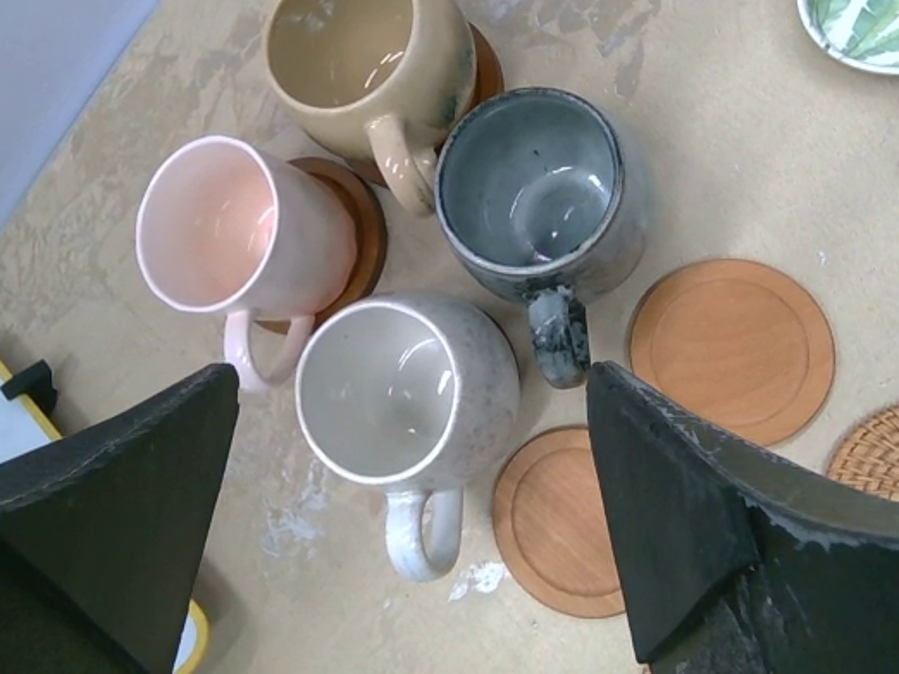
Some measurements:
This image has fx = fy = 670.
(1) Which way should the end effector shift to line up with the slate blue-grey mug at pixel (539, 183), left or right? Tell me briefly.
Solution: Hmm, right.
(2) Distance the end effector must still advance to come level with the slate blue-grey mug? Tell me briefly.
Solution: Looks like 7.3 inches.
